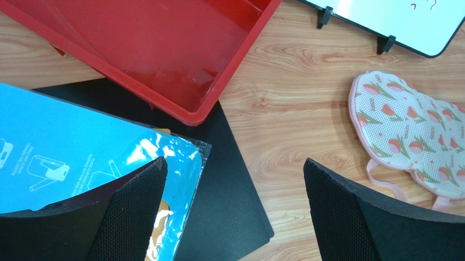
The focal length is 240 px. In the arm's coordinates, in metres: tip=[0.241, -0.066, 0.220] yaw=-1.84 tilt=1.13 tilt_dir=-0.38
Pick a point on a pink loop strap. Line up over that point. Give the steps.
Pink loop strap: pixel (396, 191)
Spot straight below the gripper: (202, 178)
Gap right in the image ≈ 0.357 m
Gap up in the image ≈ -0.020 m
Image right, in the arm's axes = (cos(yaw), sin(yaw)) = (cos(-1.84), sin(-1.84)) = (-0.266, -0.964)
Image up, in the arm's axes = (-sin(yaw), cos(yaw)) = (0.964, -0.266)
Move = gap right × image right + gap up × image up = 0.357 × (-0.266, -0.964) + (-0.020) × (0.964, -0.266) = (-0.114, -0.339) m
Goal = tip + move = (0.241, -0.066) + (-0.114, -0.339) = (0.127, -0.405) m
Distance to move = √((-0.114)² + (-0.339)²) = 0.358 m
Lined up to begin with (within 0.02 m)? 0.358 ≥ 0.02, so no
